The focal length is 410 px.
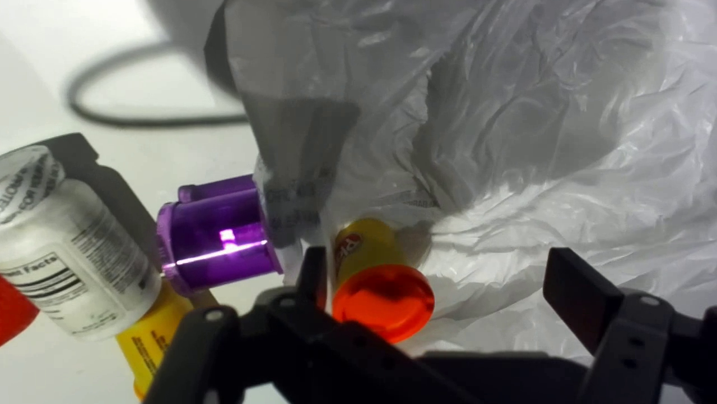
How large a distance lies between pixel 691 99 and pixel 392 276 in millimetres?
199

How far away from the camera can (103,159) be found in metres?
0.194

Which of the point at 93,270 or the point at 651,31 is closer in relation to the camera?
the point at 93,270

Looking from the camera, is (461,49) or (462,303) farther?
(462,303)

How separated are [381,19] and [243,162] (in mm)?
96

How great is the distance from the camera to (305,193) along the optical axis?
20.7cm

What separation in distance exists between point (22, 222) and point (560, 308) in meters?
0.201

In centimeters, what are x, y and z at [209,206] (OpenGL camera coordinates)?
(-7.0, -0.1, -19.1)

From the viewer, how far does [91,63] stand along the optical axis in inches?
6.72

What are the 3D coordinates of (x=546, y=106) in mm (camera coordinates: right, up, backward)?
(100, 52, -220)

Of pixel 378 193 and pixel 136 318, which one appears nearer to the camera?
pixel 136 318

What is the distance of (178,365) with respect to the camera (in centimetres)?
8.9

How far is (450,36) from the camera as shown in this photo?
0.189m

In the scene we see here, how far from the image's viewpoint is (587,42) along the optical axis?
205mm

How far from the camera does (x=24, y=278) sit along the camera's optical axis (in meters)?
0.164

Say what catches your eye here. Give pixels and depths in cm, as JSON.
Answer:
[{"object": "purple container", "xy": [219, 229], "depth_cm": 18.6}, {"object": "orange lid", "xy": [386, 303], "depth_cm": 20.0}]

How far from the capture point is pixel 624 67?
215 mm

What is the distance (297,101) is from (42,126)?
112mm
